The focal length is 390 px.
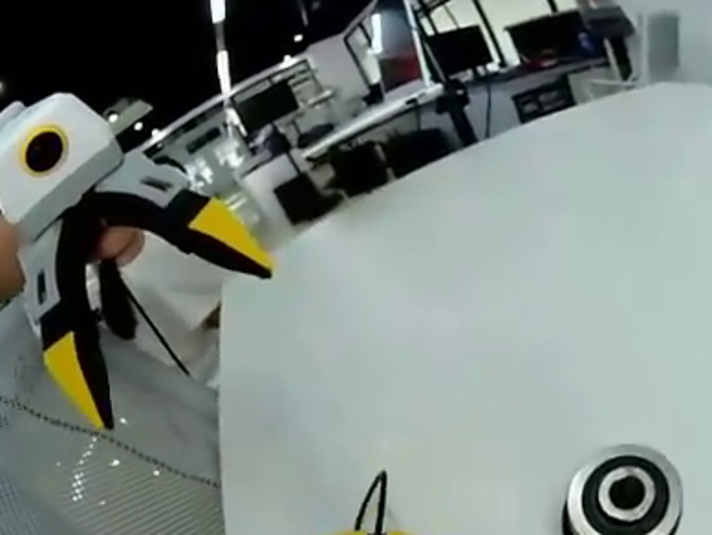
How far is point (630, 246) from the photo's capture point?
21.8cm

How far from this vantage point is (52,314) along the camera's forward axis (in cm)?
14.3

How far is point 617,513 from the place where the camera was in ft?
0.257

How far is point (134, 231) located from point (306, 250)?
278 millimetres

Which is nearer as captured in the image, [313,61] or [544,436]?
[544,436]

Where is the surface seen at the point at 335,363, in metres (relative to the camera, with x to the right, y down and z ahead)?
(-0.014, 0.064, 0.252)

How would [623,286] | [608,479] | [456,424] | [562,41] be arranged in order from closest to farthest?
[608,479]
[456,424]
[623,286]
[562,41]

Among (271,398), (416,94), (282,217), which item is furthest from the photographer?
(282,217)

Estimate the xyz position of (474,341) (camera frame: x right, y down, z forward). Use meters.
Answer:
(0.068, 0.041, 0.210)

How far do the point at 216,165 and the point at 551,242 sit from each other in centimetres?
462.2

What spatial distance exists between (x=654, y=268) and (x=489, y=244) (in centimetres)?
13.6

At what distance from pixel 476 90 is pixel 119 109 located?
146.43 inches

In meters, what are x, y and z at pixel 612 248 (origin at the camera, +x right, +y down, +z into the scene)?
(0.176, -0.021, 0.226)

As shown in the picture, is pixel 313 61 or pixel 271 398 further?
pixel 313 61

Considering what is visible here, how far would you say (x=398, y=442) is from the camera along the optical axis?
171 mm

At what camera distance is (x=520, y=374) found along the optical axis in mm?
174

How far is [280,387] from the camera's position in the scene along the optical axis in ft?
0.839

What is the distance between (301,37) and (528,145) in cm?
468.8

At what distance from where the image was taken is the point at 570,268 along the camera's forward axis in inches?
8.95

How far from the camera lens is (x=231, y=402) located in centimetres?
27.0

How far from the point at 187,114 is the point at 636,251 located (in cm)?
515.8

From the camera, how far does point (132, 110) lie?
3604mm

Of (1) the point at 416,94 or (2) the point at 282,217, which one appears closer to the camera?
(1) the point at 416,94
